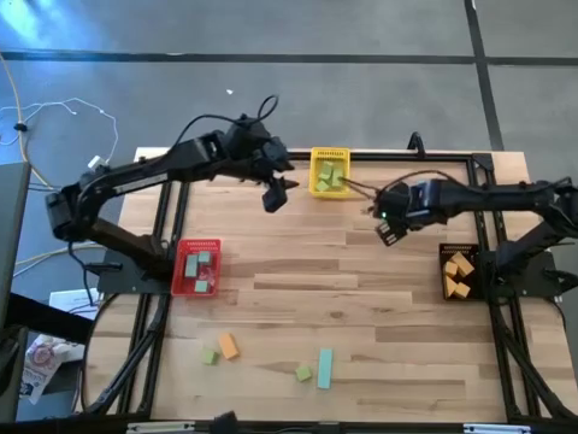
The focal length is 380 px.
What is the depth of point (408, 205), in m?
0.784
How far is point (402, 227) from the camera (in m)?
0.923
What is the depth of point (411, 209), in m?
0.771
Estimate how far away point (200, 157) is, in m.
0.717
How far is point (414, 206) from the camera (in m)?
0.776
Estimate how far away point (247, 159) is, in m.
0.797
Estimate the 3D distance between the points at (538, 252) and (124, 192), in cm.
84.0
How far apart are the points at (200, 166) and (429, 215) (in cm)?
44.4
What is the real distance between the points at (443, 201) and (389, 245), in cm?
21.5
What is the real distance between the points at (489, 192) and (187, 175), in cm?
56.1
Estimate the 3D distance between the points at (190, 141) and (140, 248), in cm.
29.9
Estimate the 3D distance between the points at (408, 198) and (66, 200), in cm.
64.5
